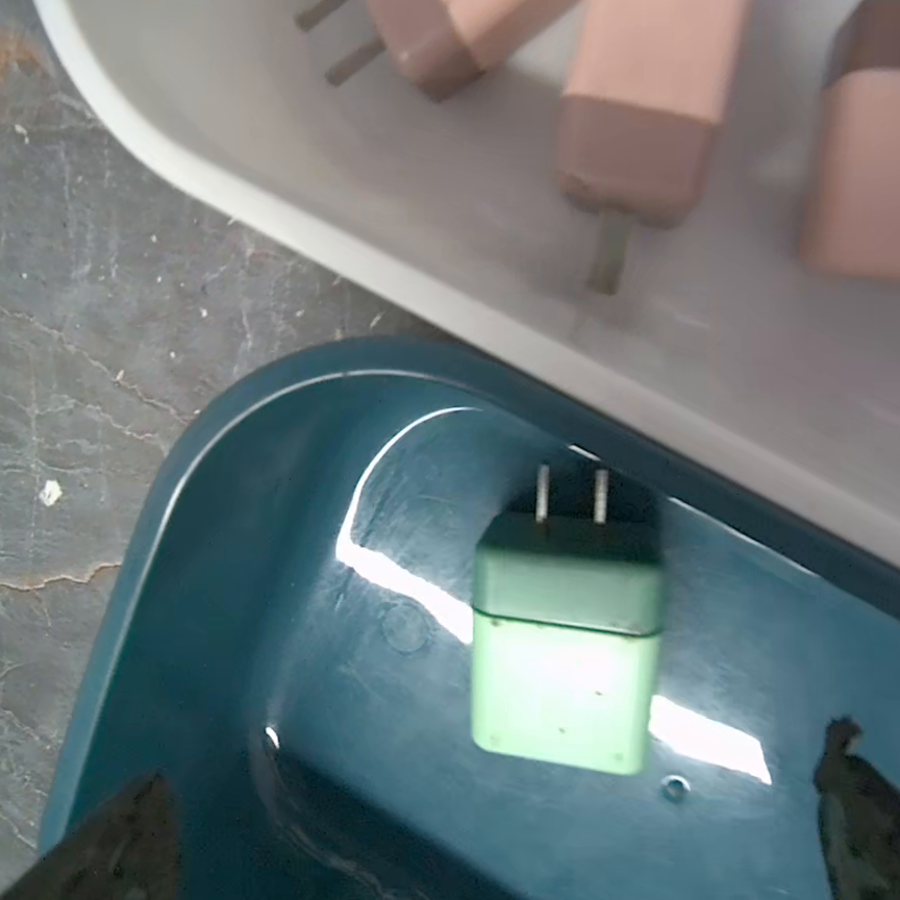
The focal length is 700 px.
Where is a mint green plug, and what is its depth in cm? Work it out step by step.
Location: (566, 575)
Edges: (474, 610), (661, 625)
Size in the image = sqrt((661 - 474)^2 + (625 - 610)^2) = 188 px
Physical size ≈ 4.1 cm
Depth = focal length * physical size / size in the image = 700 * 4.1 / 188 = 15.3 cm
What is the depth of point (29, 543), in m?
0.213
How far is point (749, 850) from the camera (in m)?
0.181
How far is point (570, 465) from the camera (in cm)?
17.3
